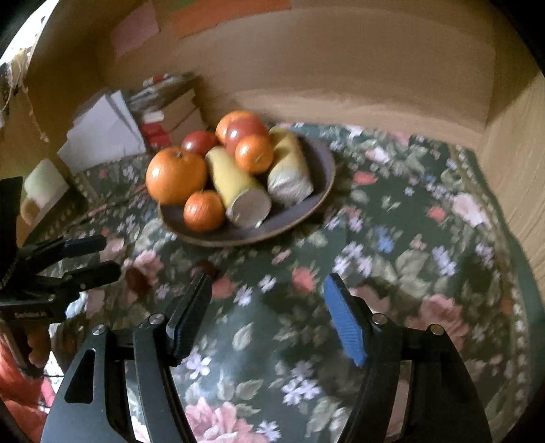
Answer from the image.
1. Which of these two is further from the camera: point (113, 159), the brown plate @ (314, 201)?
point (113, 159)
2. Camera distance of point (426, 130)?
0.230 metres
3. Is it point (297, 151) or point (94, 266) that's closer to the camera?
point (94, 266)
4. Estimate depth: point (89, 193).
0.300 metres
